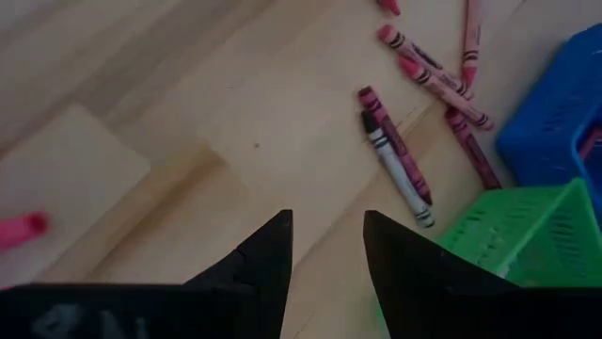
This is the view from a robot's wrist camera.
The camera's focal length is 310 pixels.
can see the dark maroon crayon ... true
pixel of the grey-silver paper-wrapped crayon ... <397, 169>
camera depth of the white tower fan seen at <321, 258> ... white tower fan not visible
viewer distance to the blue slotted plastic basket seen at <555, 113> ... 19.9cm
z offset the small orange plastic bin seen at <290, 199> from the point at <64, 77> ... no small orange plastic bin visible
